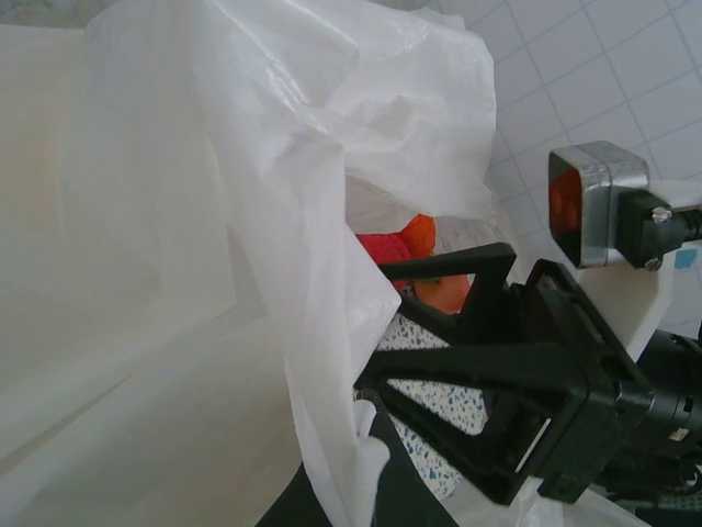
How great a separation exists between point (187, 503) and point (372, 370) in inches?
5.52

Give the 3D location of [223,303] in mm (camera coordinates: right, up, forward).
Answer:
(-78, -23, 266)

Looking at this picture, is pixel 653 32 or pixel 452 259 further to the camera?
pixel 653 32

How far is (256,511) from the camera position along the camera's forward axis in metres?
0.247

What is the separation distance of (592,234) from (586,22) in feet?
1.979

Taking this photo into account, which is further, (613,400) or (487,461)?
(487,461)

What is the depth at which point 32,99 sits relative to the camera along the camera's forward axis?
223 mm

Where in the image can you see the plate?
(439,343)

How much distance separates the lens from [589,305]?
0.185 metres

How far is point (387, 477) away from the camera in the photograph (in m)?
0.060

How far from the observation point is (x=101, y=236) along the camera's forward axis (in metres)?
0.226

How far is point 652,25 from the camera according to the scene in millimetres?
561

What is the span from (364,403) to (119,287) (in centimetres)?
19.2

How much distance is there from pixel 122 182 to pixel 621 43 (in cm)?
66.2

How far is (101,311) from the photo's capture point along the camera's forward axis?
0.219 m

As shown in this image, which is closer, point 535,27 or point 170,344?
point 170,344

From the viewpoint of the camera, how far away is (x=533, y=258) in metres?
0.736

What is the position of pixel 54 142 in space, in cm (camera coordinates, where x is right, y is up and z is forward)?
(-15.5, 6.5, 22.3)
